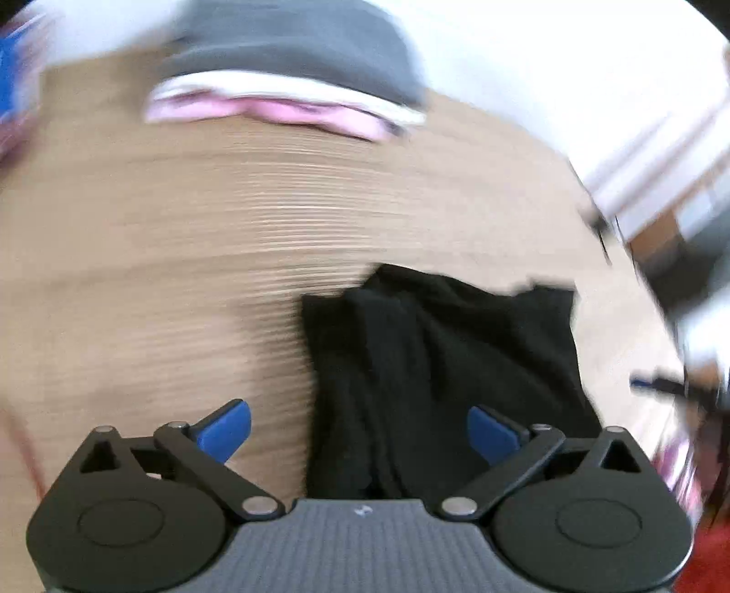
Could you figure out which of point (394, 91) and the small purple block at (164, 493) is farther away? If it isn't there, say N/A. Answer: N/A
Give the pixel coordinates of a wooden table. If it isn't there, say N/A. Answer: (159, 273)
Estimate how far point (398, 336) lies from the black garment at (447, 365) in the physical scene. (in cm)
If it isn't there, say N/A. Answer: 4.1
